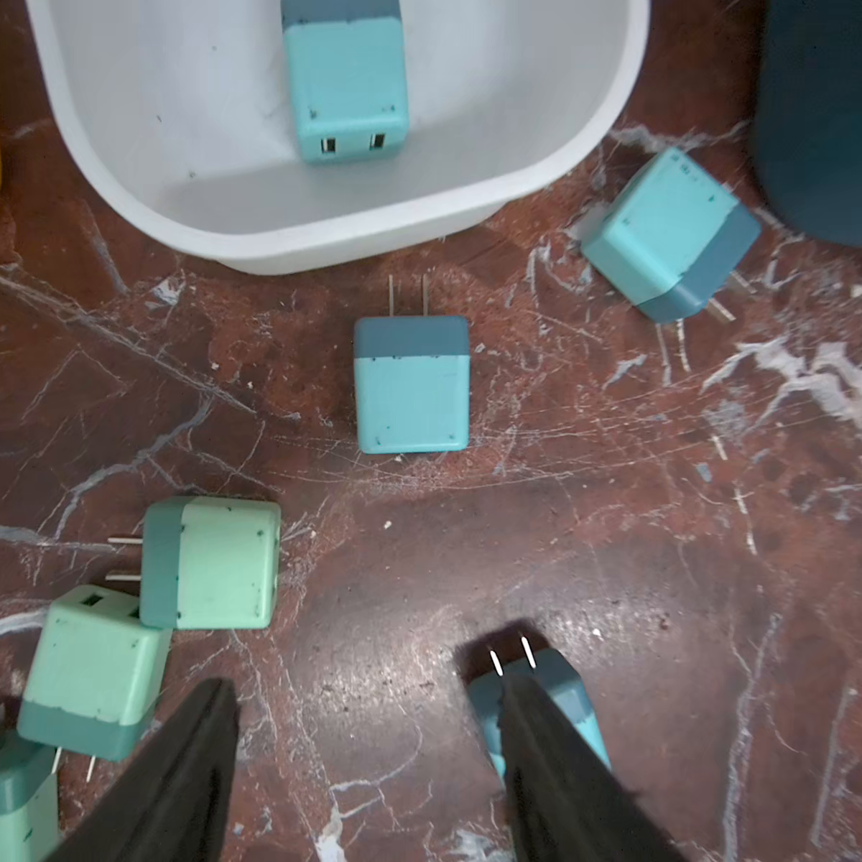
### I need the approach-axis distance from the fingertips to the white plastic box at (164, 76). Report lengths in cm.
The gripper's remaining advance to be level with the white plastic box at (164, 76) is 16 centimeters.

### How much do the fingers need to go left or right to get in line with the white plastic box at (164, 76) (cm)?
The arm's lateral step to align the jaws with the white plastic box at (164, 76) is 8 centimeters left.

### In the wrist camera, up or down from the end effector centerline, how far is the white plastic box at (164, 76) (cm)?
On the wrist cam picture, the white plastic box at (164, 76) is away from where the fingers aim, vertically, by 12 centimeters up.

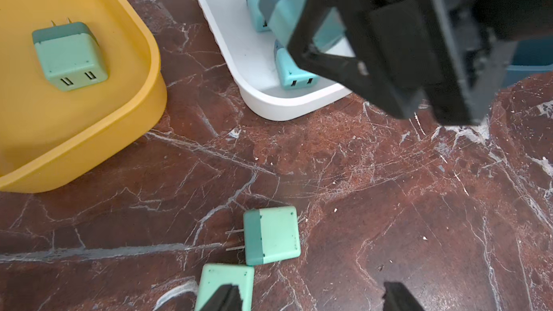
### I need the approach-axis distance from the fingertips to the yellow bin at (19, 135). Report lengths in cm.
The gripper's remaining advance to be level with the yellow bin at (19, 135) is 14 centimeters.

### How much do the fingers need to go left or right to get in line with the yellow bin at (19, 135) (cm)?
The arm's lateral step to align the jaws with the yellow bin at (19, 135) is 25 centimeters left.

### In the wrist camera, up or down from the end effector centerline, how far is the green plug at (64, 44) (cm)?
On the wrist cam picture, the green plug at (64, 44) is away from where the fingers aim, vertically, by 6 centimeters up.

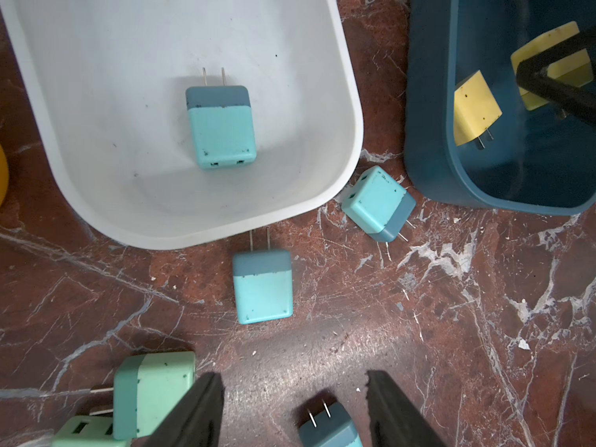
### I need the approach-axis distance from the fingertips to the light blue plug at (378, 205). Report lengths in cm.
The gripper's remaining advance to be level with the light blue plug at (378, 205) is 13 centimeters.

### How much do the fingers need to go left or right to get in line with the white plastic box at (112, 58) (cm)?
The arm's lateral step to align the jaws with the white plastic box at (112, 58) is 12 centimeters left.

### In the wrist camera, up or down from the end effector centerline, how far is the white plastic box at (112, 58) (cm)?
On the wrist cam picture, the white plastic box at (112, 58) is away from where the fingers aim, vertically, by 11 centimeters up.

